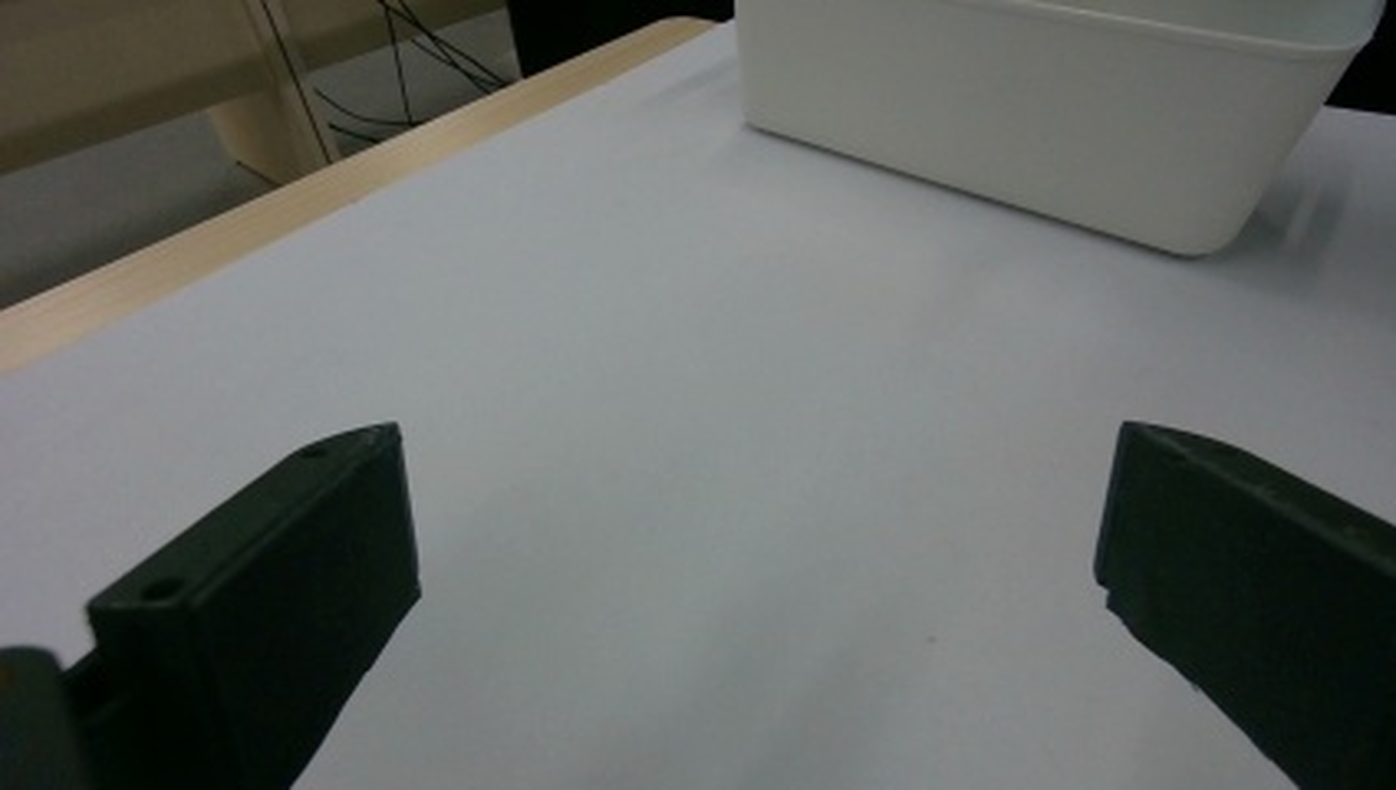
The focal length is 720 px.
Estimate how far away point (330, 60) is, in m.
1.508
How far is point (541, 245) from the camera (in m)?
0.353
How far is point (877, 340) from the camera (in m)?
0.295
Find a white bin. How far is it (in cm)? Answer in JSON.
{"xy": [1055, 113], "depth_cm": 31.2}
